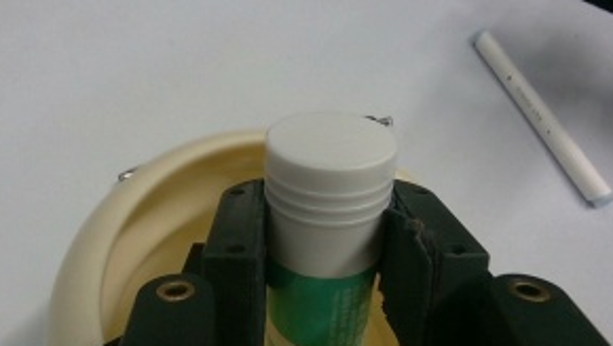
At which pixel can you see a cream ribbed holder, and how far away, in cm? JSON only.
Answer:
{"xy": [98, 256], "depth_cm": 9.2}

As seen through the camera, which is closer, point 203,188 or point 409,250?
point 409,250

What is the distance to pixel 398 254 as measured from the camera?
8.7 cm

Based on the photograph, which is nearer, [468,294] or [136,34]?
[468,294]

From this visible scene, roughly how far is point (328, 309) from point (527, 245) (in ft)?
0.60

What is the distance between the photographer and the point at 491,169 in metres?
0.27

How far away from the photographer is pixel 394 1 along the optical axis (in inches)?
14.20

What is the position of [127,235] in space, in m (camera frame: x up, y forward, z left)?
(-0.014, 0.102, 0.041)

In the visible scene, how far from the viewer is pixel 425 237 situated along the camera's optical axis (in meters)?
0.08

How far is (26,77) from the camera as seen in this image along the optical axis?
25.0 cm

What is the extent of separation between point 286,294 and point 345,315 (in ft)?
0.04

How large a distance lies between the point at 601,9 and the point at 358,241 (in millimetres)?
440

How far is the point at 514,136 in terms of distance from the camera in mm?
290

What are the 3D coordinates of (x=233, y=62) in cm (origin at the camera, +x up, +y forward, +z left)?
(6.8, 28.7, 4.5)

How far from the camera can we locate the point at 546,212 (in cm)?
25.6

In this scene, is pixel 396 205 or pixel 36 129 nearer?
pixel 396 205

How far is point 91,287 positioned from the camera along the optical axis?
8.7 centimetres
